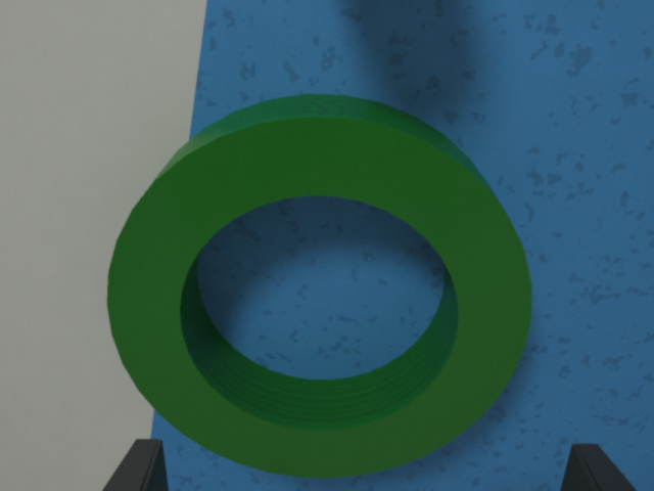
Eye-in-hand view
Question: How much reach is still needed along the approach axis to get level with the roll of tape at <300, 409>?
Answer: roughly 6.1 centimeters

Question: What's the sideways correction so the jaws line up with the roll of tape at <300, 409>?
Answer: left: 1.6 centimeters

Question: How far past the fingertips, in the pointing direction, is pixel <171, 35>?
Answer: roughly 7.7 centimeters

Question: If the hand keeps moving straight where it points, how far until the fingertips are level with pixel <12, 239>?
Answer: roughly 7.8 centimeters

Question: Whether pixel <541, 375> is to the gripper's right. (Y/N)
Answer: Y

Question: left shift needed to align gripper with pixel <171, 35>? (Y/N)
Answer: Y

